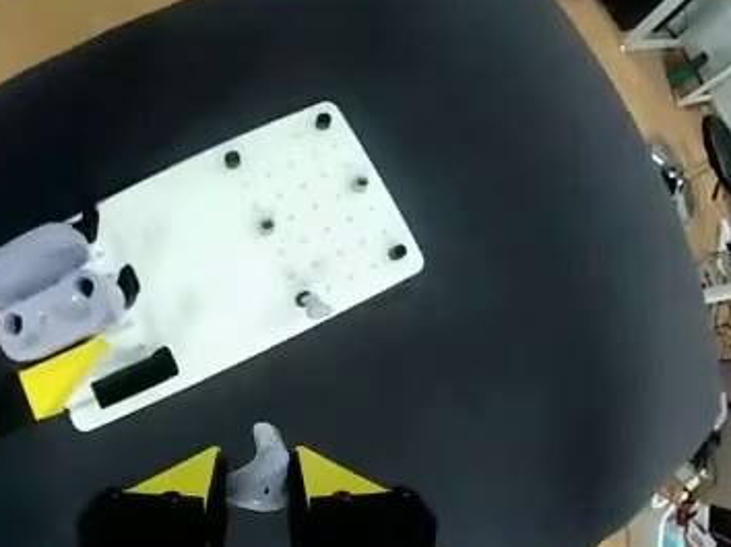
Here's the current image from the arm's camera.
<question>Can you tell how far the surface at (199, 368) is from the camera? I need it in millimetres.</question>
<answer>290 mm</answer>
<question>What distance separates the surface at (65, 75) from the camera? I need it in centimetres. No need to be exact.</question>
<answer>31 cm</answer>
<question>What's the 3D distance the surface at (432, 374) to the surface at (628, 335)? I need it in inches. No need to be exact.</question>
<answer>9 in</answer>
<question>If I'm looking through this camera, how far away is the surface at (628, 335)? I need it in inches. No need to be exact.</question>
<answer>16 in</answer>
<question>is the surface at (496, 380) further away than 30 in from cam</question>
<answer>nope</answer>
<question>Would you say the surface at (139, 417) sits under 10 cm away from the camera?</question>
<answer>nope</answer>
